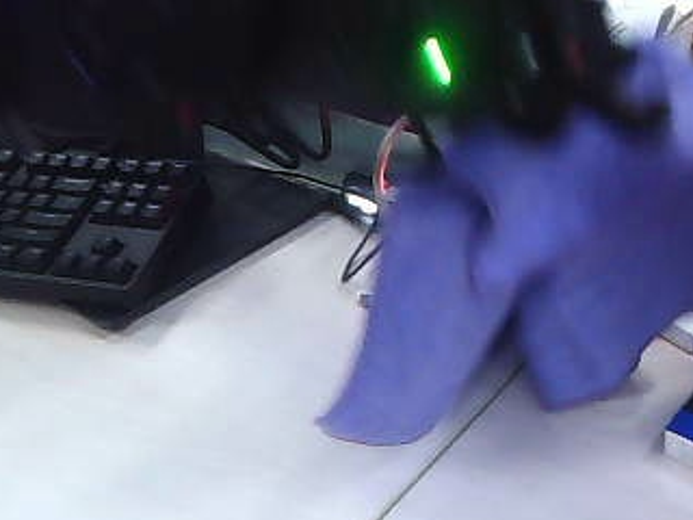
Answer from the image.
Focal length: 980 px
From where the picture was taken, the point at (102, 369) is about 608 millimeters away.
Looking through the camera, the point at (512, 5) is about 370 millimeters away.
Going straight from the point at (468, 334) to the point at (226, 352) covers 196 millimeters.
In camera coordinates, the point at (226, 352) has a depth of 618 millimeters.
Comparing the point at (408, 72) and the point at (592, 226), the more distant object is the point at (592, 226).
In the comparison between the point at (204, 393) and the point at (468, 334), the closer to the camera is the point at (468, 334).
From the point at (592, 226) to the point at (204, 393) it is 256 millimeters.
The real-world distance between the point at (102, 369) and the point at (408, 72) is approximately 333 millimeters.
